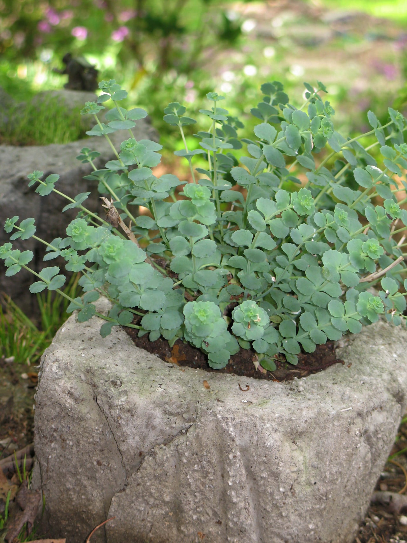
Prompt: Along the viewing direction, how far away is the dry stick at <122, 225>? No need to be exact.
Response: 835 millimetres

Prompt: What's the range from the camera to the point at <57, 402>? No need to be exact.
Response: 816 millimetres

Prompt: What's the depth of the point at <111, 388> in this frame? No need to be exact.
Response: 796 millimetres

